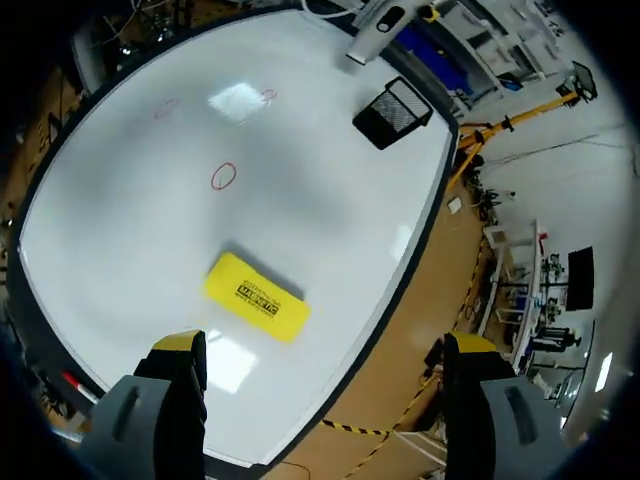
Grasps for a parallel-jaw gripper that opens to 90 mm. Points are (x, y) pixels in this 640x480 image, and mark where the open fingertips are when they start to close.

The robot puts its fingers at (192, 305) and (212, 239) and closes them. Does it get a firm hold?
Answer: No

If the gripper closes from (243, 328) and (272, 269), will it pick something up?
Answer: Yes

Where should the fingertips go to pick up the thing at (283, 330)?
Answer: [[239, 324], [273, 271]]

